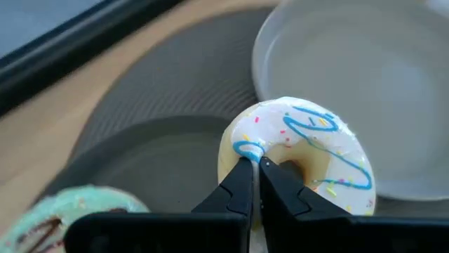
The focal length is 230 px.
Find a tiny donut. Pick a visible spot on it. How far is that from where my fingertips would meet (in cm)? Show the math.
Where the fingertips would meet: at (247, 168), depth ≈ 11.0 cm
Tiny donut: at (285, 129), depth ≈ 11.0 cm
Ahead = object depth - fingertip depth = 11.0 - 11.0 = 0.0 cm
Right of the fingertips ≈ 1.8 cm
Down from the fingertips ≈ -1.9 cm
Total distance = sqrt(ahead^2 + right^2 + down^2) = sqrt(0.0^2 + 1.8^2 + (-1.9)^2) = 2.6 cm
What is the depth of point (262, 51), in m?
0.189
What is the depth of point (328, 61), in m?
0.201
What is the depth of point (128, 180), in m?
0.145
